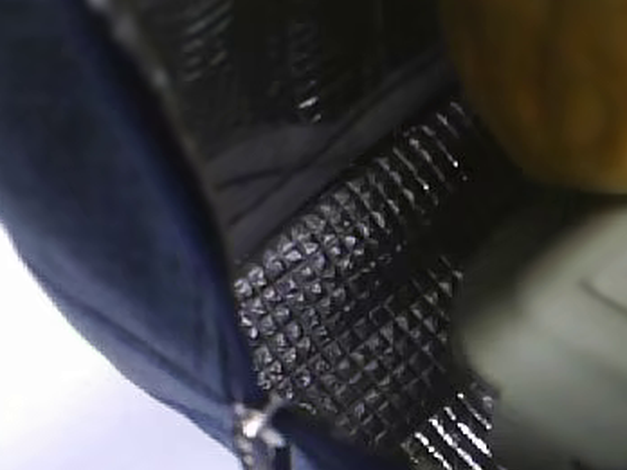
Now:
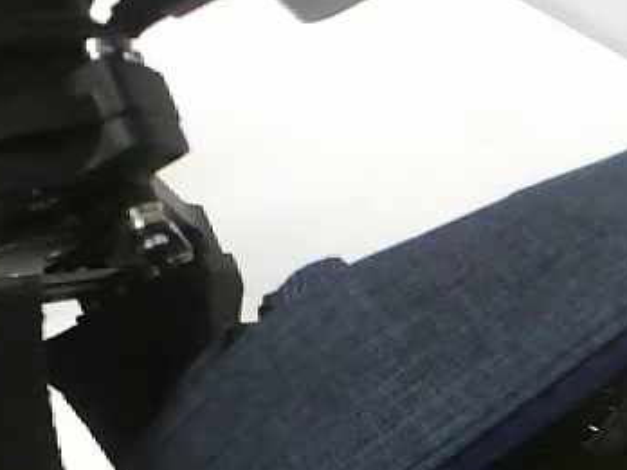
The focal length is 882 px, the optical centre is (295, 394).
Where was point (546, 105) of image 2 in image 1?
out of view
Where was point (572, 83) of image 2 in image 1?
out of view
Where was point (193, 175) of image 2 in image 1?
out of view
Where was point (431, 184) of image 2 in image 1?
out of view
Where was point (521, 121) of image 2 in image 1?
out of view
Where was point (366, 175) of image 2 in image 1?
out of view
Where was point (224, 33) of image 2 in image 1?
out of view
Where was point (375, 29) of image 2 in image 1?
out of view
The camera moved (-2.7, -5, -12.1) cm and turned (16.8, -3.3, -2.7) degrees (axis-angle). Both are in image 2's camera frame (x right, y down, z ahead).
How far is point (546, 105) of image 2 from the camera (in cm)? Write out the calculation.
Same point in image 1: out of view, so can't triangulate
Depth ≈ 58.6 cm
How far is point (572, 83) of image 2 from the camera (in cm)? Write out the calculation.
Same point in image 1: out of view, so can't triangulate
Depth ≈ 59.8 cm
